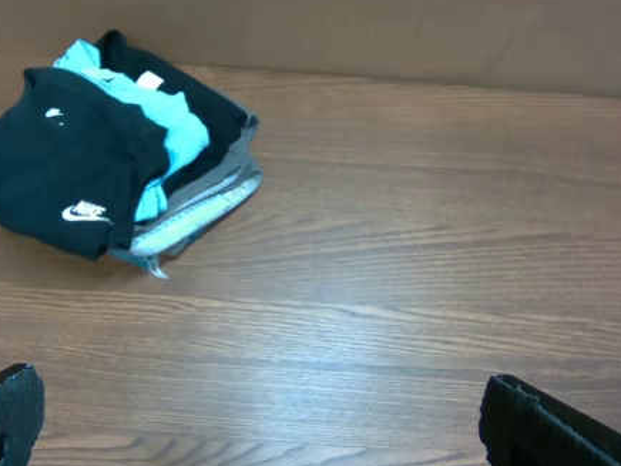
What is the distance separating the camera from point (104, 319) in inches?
21.11

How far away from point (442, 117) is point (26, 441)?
2.418 ft

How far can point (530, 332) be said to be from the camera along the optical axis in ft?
2.015

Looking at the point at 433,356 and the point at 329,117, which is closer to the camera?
the point at 433,356

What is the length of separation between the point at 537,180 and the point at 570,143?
0.324 ft

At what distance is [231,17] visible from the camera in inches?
24.95

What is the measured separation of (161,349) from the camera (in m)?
0.533

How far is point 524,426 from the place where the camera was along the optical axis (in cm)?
8.5

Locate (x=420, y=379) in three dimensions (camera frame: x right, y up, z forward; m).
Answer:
(0.130, -0.175, 0.567)

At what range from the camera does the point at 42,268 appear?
0.548m

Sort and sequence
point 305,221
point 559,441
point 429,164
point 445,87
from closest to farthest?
point 559,441 → point 305,221 → point 429,164 → point 445,87

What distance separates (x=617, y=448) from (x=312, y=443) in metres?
0.496

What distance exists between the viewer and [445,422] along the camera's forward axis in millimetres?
551

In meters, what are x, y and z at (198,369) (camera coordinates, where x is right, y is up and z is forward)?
(-0.131, -0.159, 0.531)

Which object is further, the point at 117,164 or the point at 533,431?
the point at 117,164

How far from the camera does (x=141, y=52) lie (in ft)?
1.936

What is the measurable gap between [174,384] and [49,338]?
0.159 metres

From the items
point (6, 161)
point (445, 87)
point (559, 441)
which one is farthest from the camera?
point (445, 87)

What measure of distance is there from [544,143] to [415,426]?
0.479 metres

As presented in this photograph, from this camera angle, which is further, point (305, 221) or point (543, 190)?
point (543, 190)

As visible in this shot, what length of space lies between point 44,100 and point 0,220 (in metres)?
0.129

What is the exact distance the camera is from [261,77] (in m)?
0.723

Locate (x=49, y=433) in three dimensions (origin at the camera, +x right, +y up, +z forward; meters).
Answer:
(-0.285, -0.219, 0.478)
